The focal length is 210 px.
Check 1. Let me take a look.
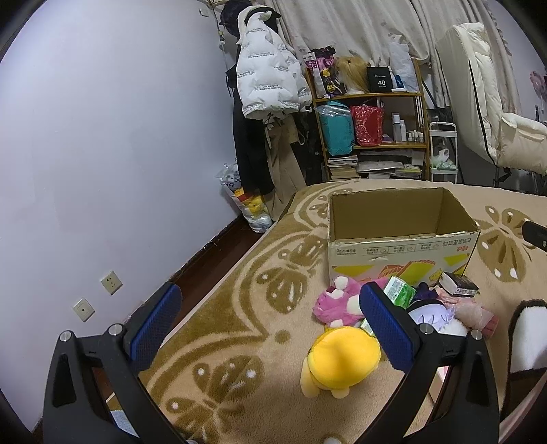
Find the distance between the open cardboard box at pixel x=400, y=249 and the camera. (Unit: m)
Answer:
0.239 m
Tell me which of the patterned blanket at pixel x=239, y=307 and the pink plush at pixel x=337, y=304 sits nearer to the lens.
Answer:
The pink plush
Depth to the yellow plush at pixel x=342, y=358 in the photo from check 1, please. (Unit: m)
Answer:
0.177 m
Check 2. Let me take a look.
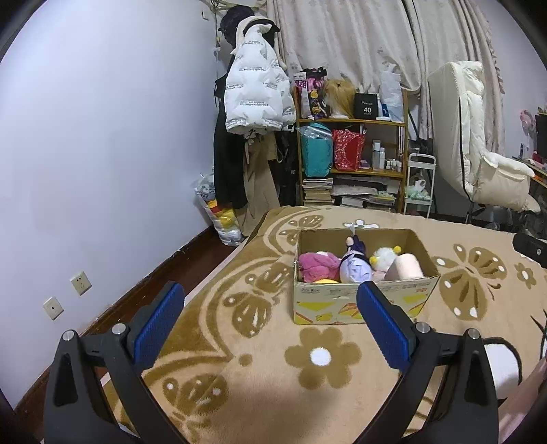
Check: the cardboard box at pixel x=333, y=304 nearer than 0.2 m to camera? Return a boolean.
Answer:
False
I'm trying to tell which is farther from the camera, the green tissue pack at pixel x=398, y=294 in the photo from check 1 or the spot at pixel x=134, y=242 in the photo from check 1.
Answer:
The spot at pixel x=134, y=242 in the photo from check 1
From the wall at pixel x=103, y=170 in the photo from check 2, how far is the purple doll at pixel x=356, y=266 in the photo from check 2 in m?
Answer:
1.022 m
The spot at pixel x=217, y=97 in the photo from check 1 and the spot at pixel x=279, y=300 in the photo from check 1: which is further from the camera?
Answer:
The spot at pixel x=217, y=97 in the photo from check 1
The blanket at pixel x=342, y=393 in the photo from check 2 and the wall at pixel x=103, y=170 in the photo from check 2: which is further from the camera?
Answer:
The wall
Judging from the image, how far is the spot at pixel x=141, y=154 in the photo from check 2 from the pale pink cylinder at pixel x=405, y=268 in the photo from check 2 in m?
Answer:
1.140 m
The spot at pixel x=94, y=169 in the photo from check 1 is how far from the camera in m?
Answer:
0.652 m
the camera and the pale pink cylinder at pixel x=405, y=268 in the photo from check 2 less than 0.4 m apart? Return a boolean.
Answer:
True
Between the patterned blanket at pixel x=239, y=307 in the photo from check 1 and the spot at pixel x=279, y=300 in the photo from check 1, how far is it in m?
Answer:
0.071 m
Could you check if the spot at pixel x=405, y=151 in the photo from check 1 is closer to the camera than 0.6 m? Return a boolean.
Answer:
False
